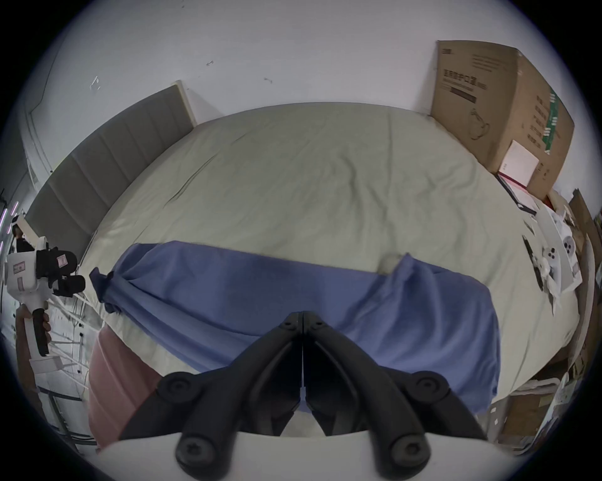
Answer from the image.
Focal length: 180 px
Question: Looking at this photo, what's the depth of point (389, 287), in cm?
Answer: 19.4 centimeters

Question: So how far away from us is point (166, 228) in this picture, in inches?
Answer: 12.1 inches

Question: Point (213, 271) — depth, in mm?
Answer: 233 millimeters

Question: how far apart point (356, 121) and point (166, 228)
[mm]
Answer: 661 millimeters

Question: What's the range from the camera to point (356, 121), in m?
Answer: 0.524 meters

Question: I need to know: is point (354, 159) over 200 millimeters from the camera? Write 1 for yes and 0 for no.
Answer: 1

